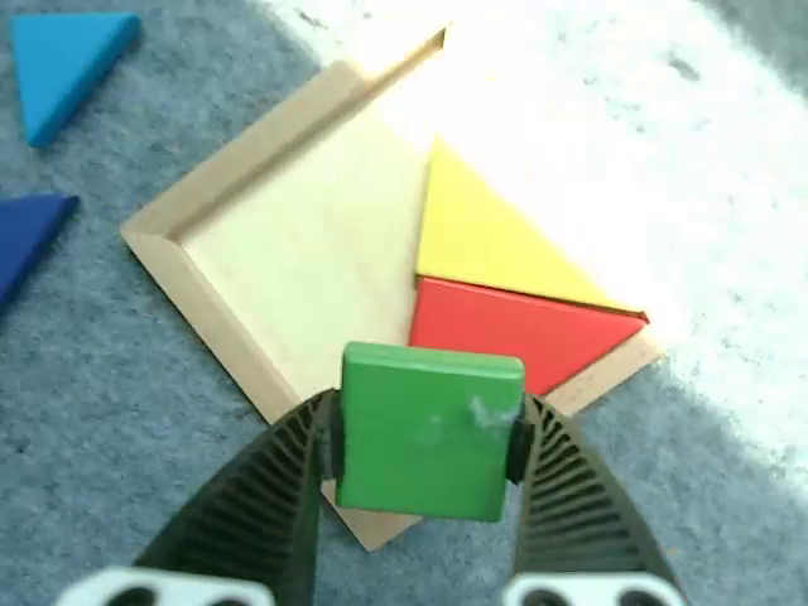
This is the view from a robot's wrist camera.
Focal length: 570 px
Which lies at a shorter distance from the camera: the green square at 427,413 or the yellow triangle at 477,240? The green square
